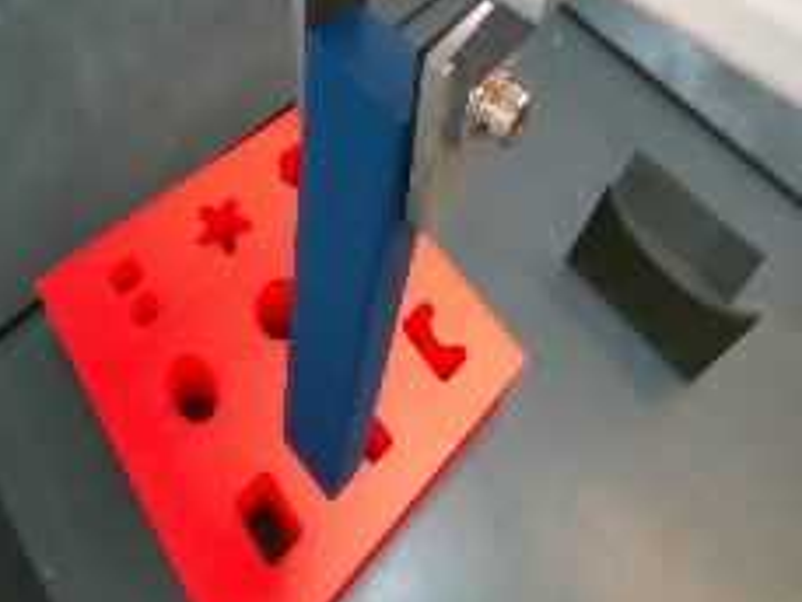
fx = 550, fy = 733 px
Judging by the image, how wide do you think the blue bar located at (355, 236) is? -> 3.5 centimeters
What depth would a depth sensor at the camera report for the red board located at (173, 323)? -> 34.9 centimeters
